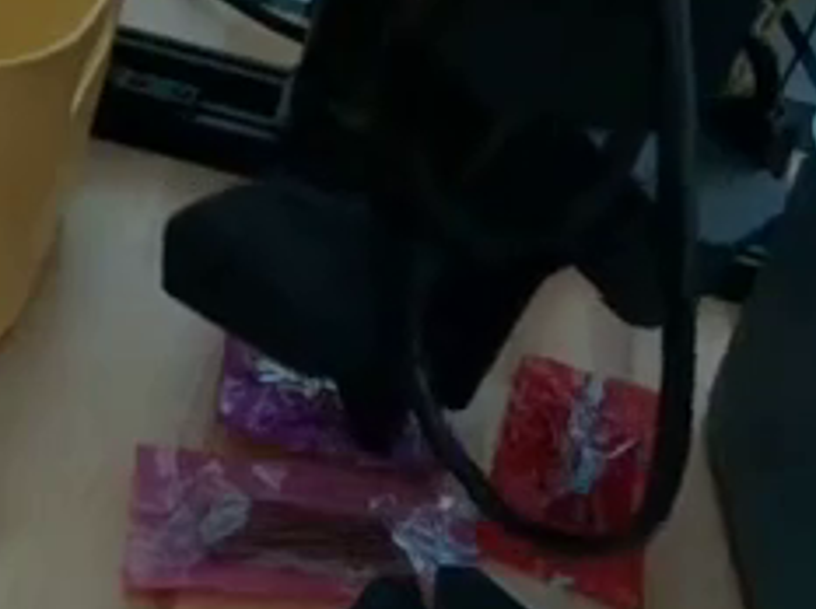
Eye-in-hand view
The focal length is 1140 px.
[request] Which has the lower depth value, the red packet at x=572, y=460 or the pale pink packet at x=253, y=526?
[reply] pale pink packet
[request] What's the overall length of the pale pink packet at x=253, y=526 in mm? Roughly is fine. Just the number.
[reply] 108
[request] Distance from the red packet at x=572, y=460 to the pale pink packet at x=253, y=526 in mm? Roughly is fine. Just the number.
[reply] 124
